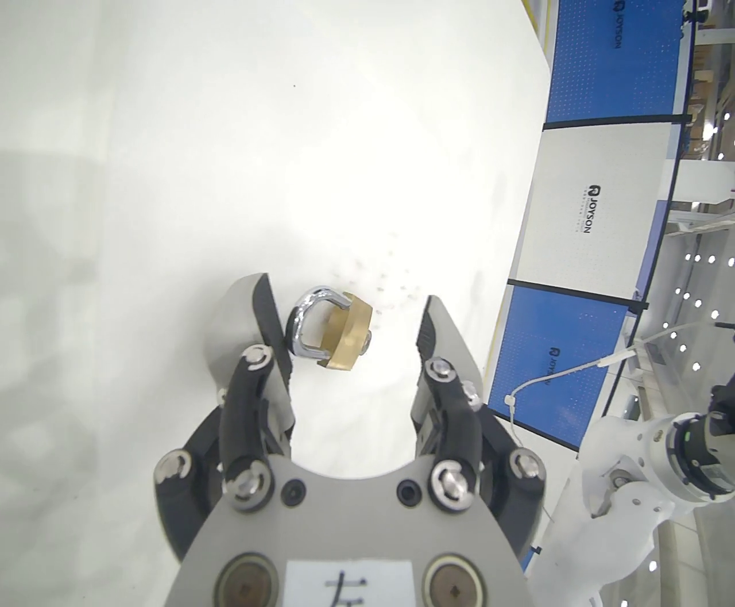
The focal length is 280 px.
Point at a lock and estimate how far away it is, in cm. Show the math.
Pixel: (345, 338)
Edges: (317, 360), (344, 292)
Size in the image = √((344 − 317)² + (360 − 292)²) = 73 px
Actual size ≈ 4.1 cm
Distance from the camera = focal length × actual size ÷ size in the image = 280 × 4.1 ÷ 73 = 15.7 cm
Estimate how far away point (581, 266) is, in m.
2.36
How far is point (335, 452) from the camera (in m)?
0.23
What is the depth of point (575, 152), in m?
2.25
